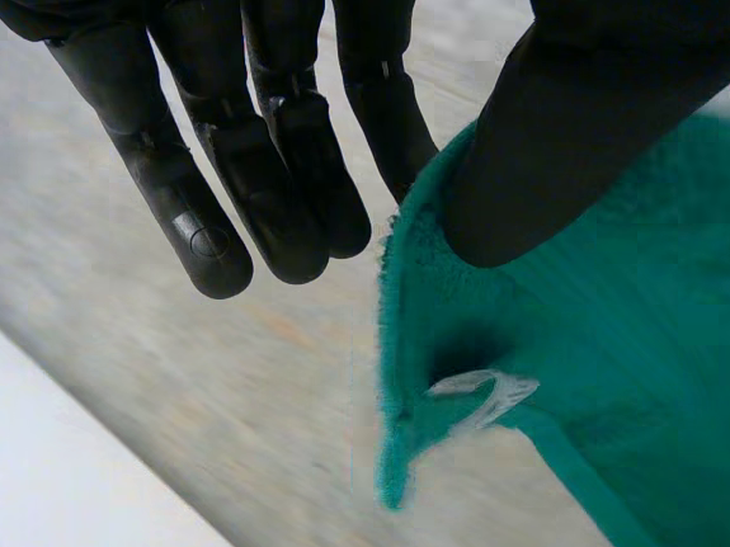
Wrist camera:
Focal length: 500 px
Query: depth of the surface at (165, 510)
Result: Roughly 54.0 cm
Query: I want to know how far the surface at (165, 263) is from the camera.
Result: Roughly 62.1 cm
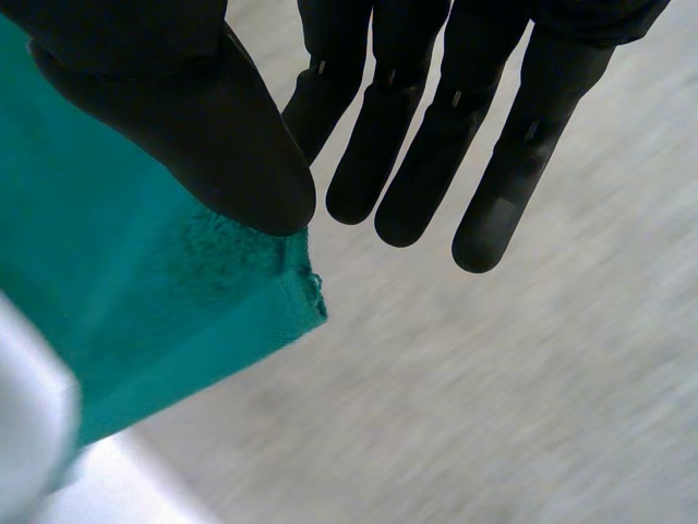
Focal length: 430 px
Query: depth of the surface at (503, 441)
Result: Roughly 53.8 cm
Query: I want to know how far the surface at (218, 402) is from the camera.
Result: Roughly 53.6 cm
